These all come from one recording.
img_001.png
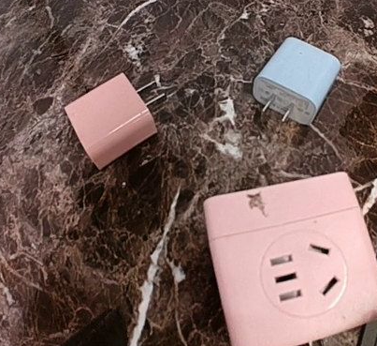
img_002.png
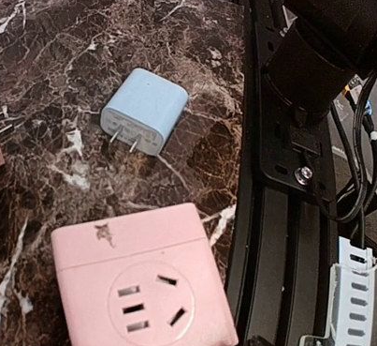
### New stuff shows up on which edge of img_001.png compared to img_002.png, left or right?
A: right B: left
B: left

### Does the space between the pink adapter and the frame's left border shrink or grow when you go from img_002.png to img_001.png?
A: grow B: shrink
A: grow

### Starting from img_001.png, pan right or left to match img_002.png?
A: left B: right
B: right

